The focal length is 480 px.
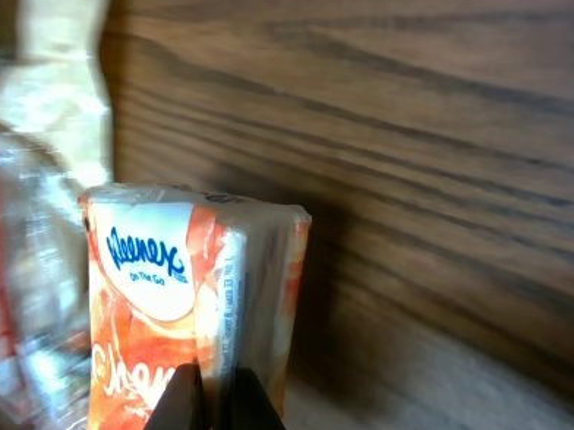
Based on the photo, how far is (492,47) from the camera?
85 mm

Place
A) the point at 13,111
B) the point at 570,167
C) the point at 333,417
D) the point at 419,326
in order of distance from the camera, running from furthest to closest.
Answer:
the point at 13,111
the point at 333,417
the point at 419,326
the point at 570,167

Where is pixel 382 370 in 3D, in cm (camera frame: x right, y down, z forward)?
(2.1, 3.6, 11.2)

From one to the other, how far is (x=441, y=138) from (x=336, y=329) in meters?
0.052

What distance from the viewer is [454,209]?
0.094 meters

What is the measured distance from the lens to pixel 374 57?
0.098 m

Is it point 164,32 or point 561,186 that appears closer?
point 561,186

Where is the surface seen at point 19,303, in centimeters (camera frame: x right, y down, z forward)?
(-11.0, 3.7, 18.3)

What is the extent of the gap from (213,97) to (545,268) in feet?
0.289

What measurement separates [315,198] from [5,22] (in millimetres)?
144

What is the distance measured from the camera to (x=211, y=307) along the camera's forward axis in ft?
0.284

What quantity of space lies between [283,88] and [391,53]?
0.028 m

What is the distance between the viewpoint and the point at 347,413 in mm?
121

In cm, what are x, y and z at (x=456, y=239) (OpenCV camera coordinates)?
(3.2, 0.5, 9.5)

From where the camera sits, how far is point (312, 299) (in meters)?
0.121

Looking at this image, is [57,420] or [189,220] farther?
[57,420]

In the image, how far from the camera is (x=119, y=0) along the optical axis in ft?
0.493

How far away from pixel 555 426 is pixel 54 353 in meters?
0.168

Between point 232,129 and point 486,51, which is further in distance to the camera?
point 232,129

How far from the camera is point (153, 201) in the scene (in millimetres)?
95

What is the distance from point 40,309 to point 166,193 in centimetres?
11.8

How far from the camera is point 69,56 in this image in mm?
143

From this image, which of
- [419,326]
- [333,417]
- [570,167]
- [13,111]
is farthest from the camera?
[13,111]
